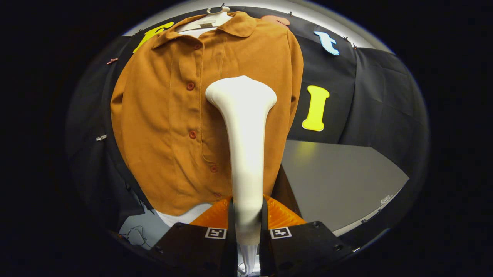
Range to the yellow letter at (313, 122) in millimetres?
689
